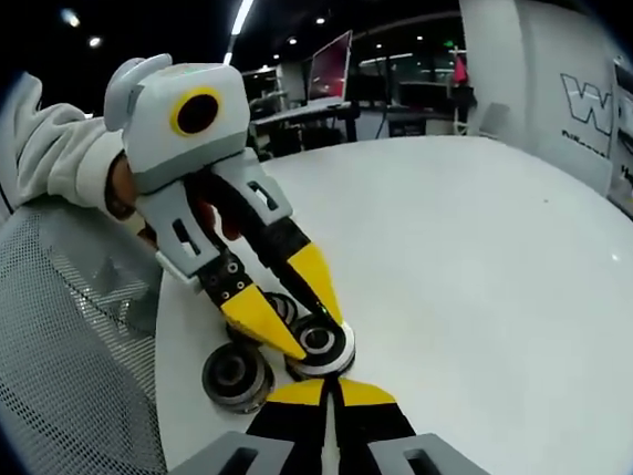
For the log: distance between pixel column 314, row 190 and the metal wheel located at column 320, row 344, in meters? Approximately 0.260 meters.
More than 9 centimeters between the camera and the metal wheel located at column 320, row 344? Yes.
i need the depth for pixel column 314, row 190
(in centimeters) Approximately 34.5 centimeters.
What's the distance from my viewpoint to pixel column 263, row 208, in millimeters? Approximately 135 millimeters.
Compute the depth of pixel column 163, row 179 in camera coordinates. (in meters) Approximately 0.110 meters.
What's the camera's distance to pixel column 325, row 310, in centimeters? Approximately 12.3 centimeters.
